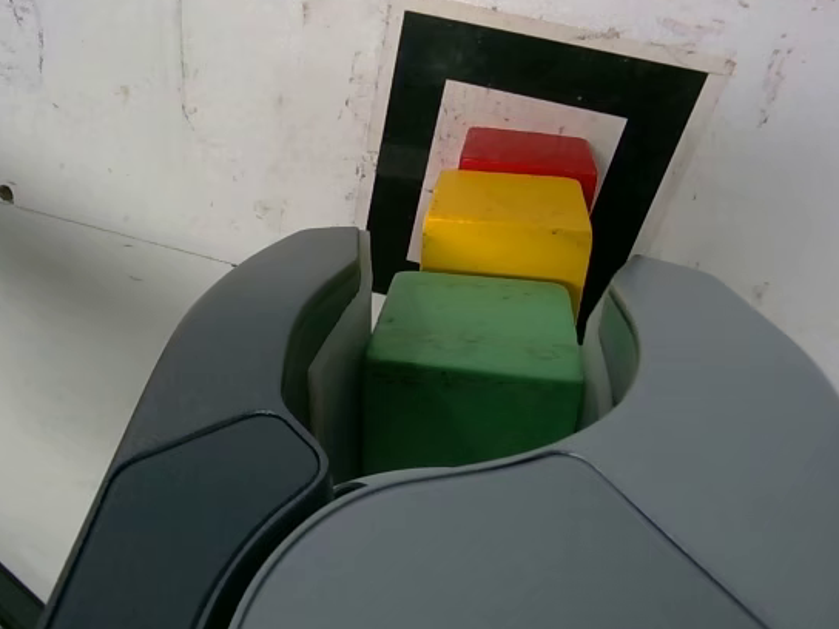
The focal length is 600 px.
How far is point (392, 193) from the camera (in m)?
0.230
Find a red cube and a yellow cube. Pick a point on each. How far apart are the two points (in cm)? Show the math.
Red cube: at (506, 151), depth: about 18.7 cm
Yellow cube: at (517, 225), depth: about 14.3 cm
Offset in the image plane: about 3.1 cm
Depth offset = 18.7 - 14.3 = 4.4 cm
Straight-line distance = sqrt(offset in the image plane^2 + depth offset^2) = sqrt(3.1^2 + 4.4^2) = 5.4 cm
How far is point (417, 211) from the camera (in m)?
0.231
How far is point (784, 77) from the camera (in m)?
0.182
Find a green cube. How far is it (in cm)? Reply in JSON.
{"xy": [463, 398], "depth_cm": 11.2}
